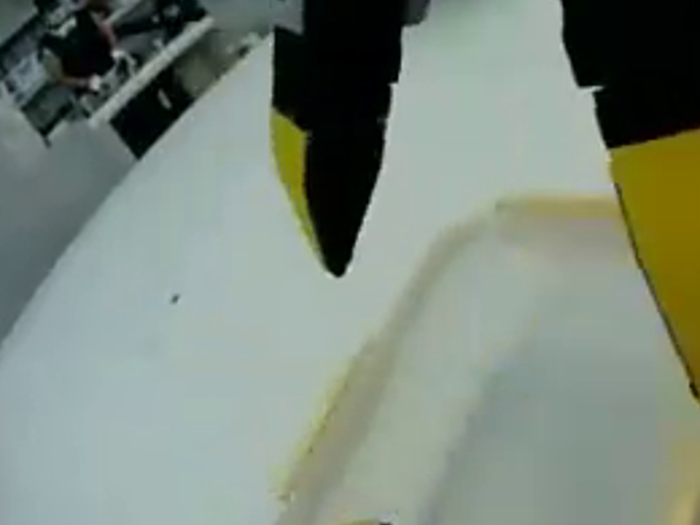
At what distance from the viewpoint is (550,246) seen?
0.27m

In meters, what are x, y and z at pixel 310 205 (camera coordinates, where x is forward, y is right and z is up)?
(0.153, -0.011, 0.015)

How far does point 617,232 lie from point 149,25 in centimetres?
467.4

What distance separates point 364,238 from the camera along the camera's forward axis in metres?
0.37

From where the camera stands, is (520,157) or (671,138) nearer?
(671,138)

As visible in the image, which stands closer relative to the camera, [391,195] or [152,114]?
[391,195]

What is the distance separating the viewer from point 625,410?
185mm

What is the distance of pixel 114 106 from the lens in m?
2.70

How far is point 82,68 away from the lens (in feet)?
11.26

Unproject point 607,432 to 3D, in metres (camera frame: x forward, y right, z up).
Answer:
(0.185, 0.090, -0.062)

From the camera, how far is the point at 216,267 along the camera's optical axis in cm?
47.5

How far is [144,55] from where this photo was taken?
156.71 inches

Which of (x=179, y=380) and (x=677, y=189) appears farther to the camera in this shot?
(x=179, y=380)

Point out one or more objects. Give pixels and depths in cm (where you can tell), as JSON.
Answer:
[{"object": "white table", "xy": [205, 405], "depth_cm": 35.0}, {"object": "clear plastic container", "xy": [523, 512]}]

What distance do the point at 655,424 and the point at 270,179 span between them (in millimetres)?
431

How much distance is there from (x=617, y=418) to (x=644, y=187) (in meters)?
0.15

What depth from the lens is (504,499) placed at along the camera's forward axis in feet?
0.63

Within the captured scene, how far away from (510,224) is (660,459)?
158mm
